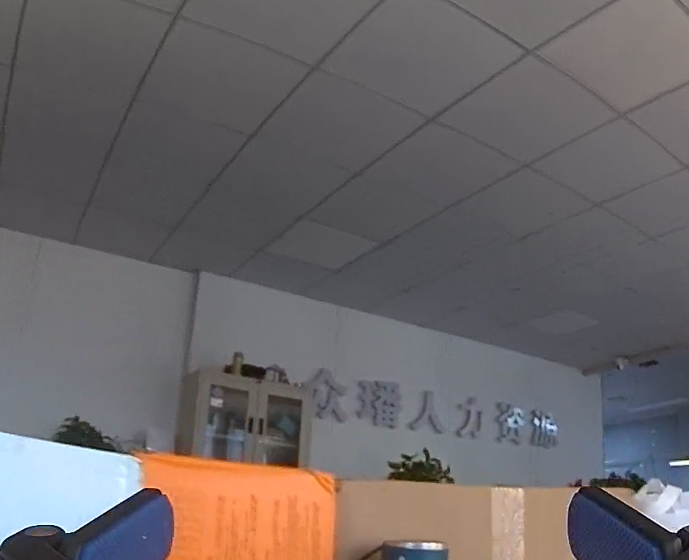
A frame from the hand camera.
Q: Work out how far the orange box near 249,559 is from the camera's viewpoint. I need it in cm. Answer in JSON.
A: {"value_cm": 50}
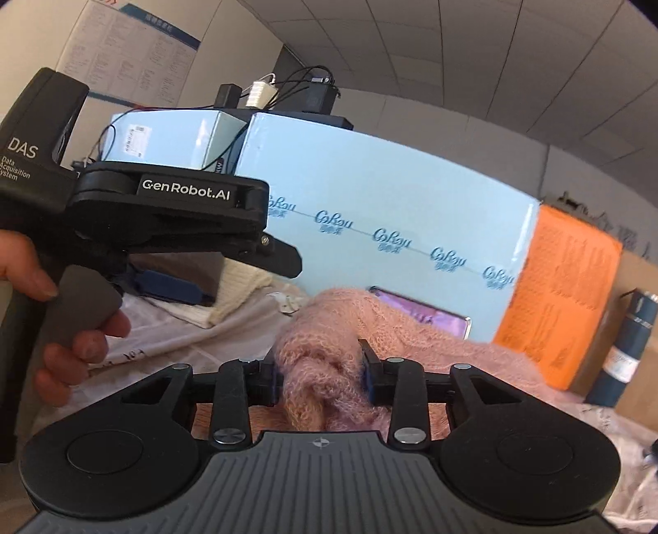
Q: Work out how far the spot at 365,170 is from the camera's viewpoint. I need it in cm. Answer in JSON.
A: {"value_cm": 41}
